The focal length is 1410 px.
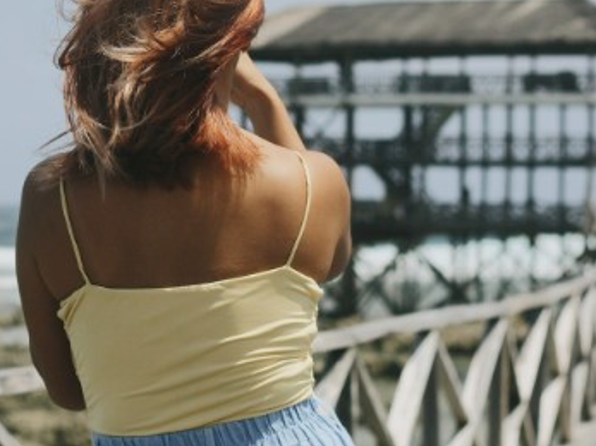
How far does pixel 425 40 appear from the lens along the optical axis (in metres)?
33.6

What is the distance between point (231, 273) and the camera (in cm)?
191

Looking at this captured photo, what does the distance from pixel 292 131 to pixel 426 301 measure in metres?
49.0

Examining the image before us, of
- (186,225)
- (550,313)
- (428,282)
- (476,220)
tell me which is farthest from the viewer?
(428,282)

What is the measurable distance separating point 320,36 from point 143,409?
33201mm

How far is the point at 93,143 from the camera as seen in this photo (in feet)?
6.02

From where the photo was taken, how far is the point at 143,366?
1926 millimetres

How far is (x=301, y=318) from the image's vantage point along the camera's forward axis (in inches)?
78.6

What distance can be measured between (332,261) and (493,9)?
34906mm

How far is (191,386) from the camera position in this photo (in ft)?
6.32

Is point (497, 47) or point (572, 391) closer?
point (572, 391)

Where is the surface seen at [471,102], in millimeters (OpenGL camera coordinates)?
(4095, 2866, -33467)

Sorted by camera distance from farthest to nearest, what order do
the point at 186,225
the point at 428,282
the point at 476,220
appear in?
the point at 428,282 > the point at 476,220 > the point at 186,225

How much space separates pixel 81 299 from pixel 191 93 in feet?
1.08

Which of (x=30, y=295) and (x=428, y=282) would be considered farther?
(x=428, y=282)

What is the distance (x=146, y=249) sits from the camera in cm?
188

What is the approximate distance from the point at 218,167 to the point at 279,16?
37109 mm

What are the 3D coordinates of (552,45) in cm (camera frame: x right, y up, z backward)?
(591, 414, -3297)

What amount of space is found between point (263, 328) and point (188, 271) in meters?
0.13

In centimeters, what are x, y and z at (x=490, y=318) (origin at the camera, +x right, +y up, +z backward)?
(86, -43, -643)

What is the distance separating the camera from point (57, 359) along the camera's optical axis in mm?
2070

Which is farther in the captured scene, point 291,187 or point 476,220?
point 476,220

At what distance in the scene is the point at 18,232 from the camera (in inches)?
77.8
